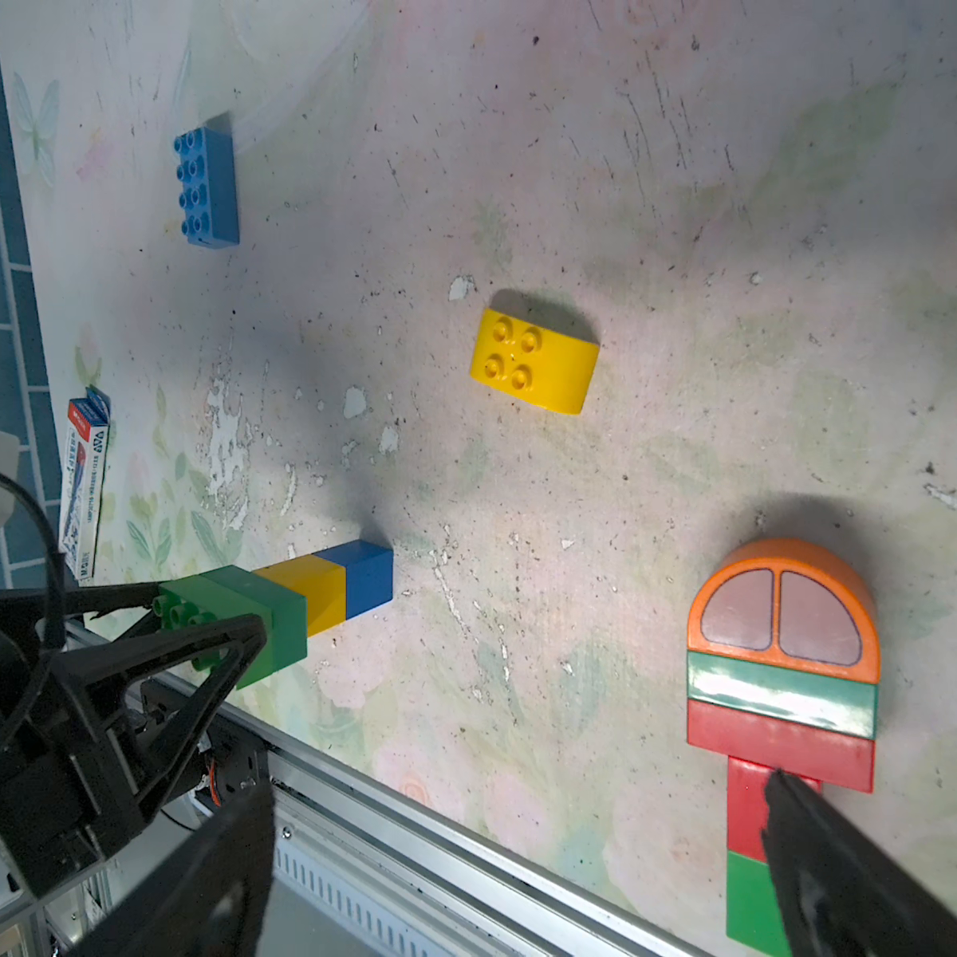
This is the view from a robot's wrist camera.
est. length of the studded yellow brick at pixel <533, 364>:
0.057 meters
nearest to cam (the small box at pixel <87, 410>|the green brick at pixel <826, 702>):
the green brick
